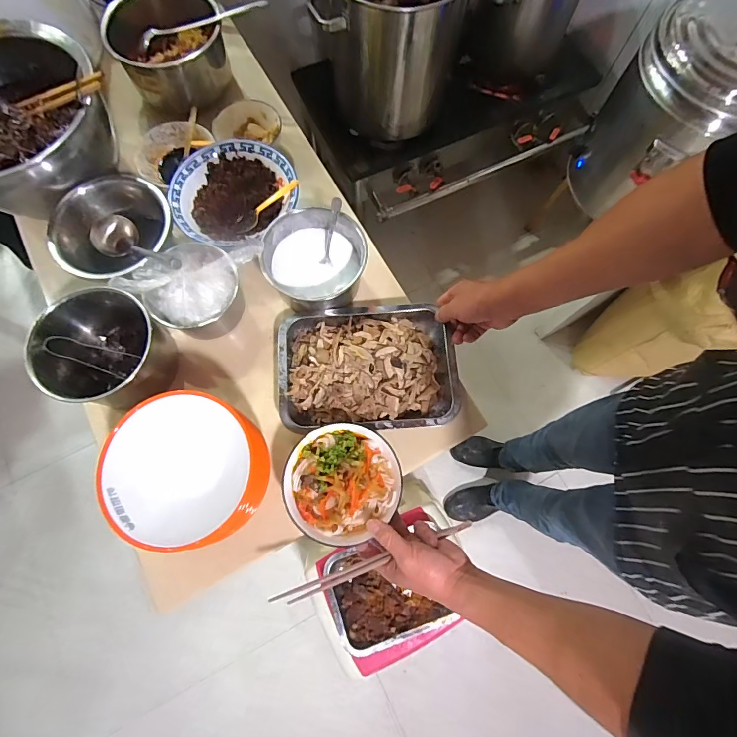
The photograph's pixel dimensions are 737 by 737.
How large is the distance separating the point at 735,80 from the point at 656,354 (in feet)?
2.143

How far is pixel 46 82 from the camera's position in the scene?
63.1cm

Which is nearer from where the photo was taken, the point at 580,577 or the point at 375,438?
the point at 375,438

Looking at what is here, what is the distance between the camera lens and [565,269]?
426 mm

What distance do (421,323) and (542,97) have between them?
1106mm

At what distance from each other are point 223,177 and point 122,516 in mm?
512

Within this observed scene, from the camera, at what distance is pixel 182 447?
0.496m

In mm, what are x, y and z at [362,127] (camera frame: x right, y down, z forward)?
(-18, -745, 1230)

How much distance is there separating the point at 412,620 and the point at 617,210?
2.518 ft

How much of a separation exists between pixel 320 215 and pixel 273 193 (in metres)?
0.105

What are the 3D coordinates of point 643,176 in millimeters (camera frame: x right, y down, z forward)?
(647, -452, 935)

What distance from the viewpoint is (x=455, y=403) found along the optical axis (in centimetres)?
56.1

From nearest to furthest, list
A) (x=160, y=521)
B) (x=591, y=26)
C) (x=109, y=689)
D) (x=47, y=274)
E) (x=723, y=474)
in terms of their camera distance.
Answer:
(x=723, y=474) < (x=160, y=521) < (x=47, y=274) < (x=109, y=689) < (x=591, y=26)

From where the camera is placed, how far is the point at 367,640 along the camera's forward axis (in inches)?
29.57

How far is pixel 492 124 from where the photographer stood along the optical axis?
1.224 meters

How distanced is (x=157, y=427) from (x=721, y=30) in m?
1.320

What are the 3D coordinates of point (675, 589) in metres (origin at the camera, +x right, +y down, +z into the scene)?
(0.385, 0.277, 0.498)

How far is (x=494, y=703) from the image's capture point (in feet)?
3.741

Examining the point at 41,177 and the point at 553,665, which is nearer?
the point at 553,665

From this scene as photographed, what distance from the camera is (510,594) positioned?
1.343 ft

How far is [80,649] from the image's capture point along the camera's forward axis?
110.6cm

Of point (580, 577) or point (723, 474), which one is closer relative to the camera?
point (723, 474)

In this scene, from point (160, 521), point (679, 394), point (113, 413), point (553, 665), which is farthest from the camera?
point (113, 413)
